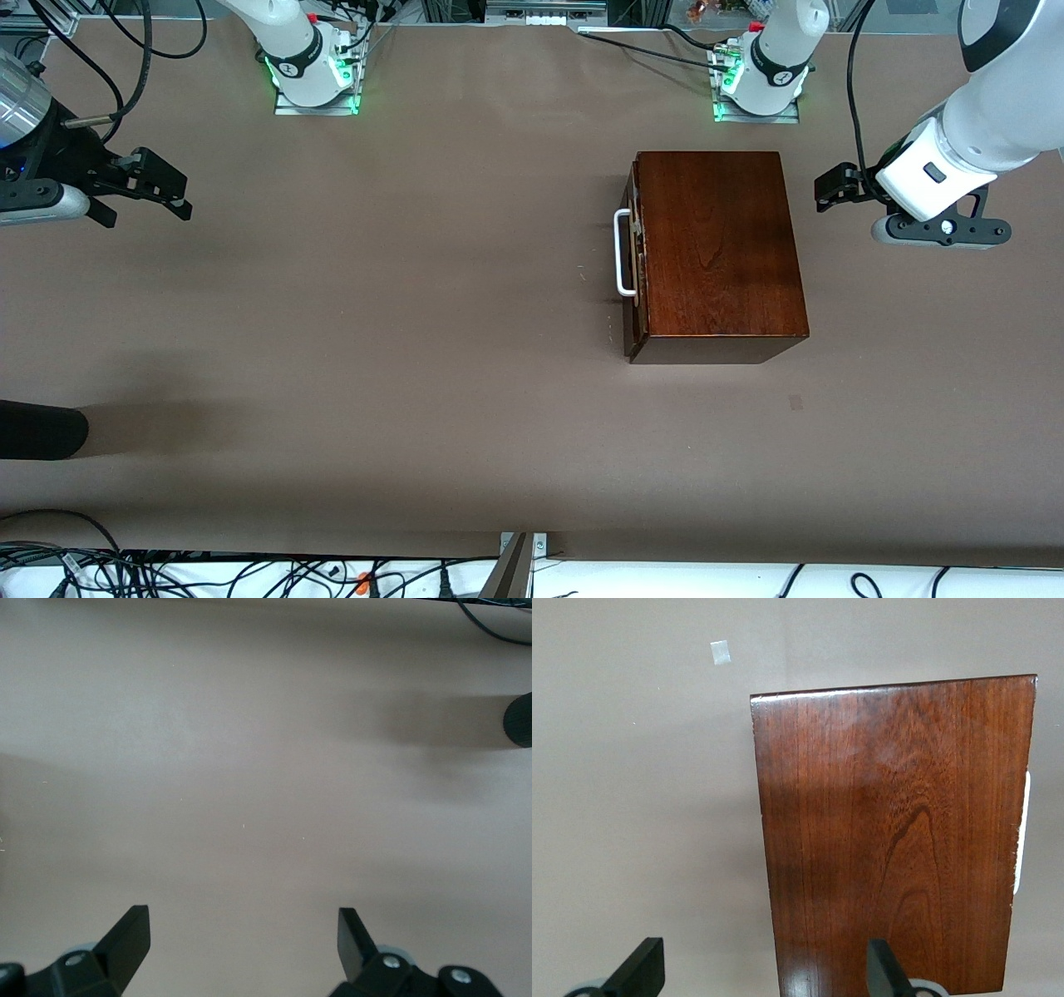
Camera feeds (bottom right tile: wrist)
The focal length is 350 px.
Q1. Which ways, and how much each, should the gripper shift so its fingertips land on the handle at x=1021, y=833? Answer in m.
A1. 0.243 m to the right; 0.029 m up; 0.181 m forward

